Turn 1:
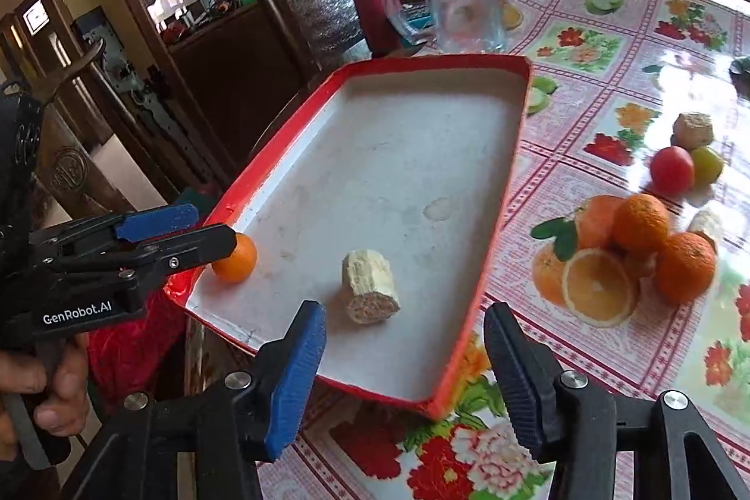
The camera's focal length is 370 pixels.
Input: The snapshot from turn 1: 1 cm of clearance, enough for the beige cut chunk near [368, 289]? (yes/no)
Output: no
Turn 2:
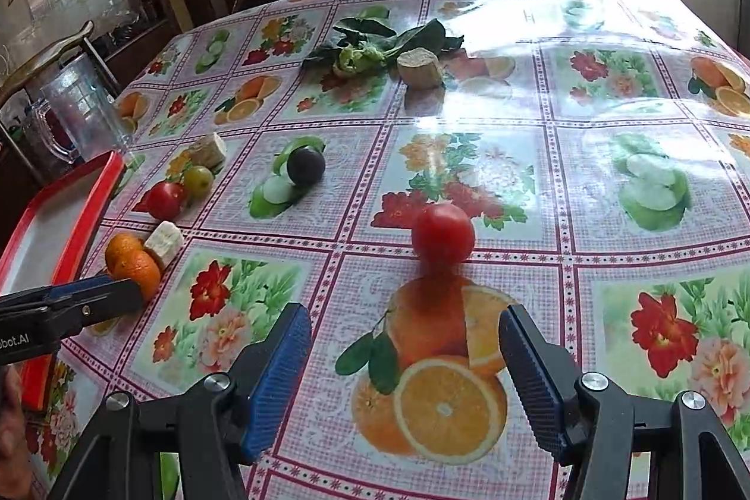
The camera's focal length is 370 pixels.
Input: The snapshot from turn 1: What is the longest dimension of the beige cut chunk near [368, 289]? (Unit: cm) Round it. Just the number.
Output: 4
